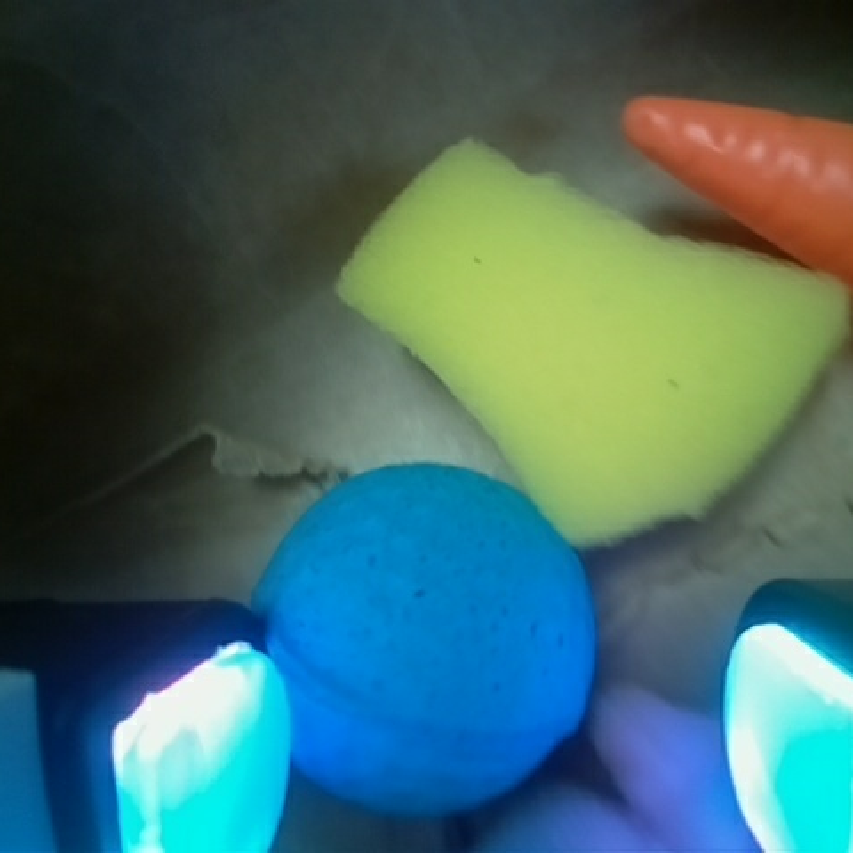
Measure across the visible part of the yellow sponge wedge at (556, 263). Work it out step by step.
Physical size ~ 5.6 cm
Edge pixels: (444, 151), (755, 461)
Apparent size = sqrt((755 - 444)**2 + (461 - 151)**2) = 439 px
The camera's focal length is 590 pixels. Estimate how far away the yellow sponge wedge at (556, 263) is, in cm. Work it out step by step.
Distance = focal length * physical size / apparent size = 590 * 5.6 / 439 = 7.5 cm
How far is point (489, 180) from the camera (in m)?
0.07
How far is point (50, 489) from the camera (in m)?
0.10
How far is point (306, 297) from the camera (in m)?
0.10
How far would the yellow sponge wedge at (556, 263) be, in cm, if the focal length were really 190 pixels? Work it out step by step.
Distance = focal length * physical size / apparent size = 190 * 5.6 / 439 = 2.4 cm
